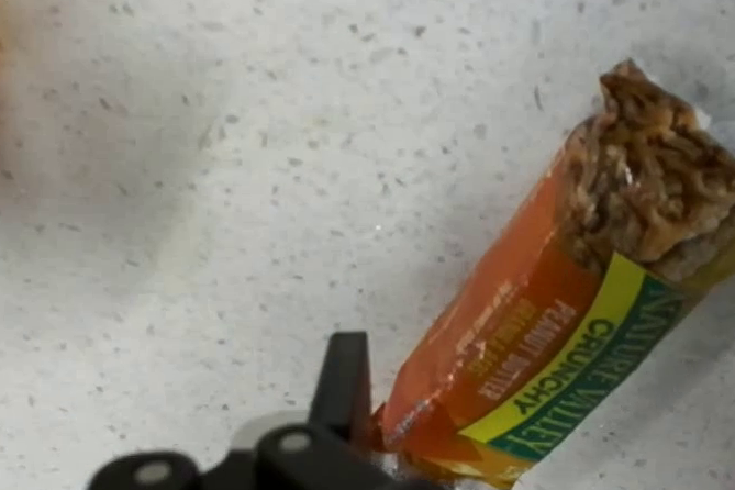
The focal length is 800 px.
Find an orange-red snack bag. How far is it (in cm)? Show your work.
Location: (644, 219)
Endpoints: (520, 207), (651, 349)
Size in pixels = √((651 − 520)² + (349 − 207)²) = 193 px
Real size ≈ 4.1 cm
Distance = focal length × real size / size in pixels = 800 × 4.1 / 193 = 17.0 cm
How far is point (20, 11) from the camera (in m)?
0.174
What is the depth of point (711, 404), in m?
0.215
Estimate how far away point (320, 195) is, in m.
0.192
